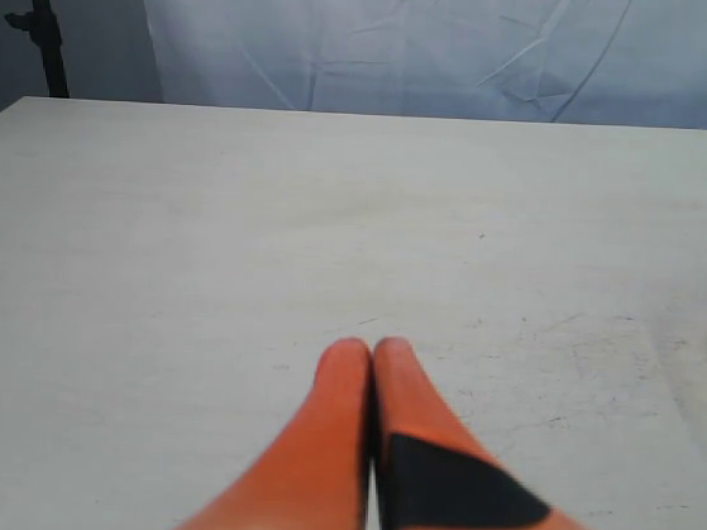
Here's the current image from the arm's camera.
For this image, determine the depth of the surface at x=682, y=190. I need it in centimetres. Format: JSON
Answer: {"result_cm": 54.8}
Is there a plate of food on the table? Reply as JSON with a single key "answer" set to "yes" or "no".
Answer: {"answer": "no"}
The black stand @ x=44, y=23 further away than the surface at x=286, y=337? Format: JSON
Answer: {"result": true}
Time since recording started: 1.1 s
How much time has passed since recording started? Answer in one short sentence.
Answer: 1.1 s have passed since recording started.
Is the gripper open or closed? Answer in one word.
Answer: Closed
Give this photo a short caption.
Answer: Orange gripper over a scuffed pale tabletop
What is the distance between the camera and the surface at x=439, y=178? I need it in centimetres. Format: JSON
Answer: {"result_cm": 56.1}
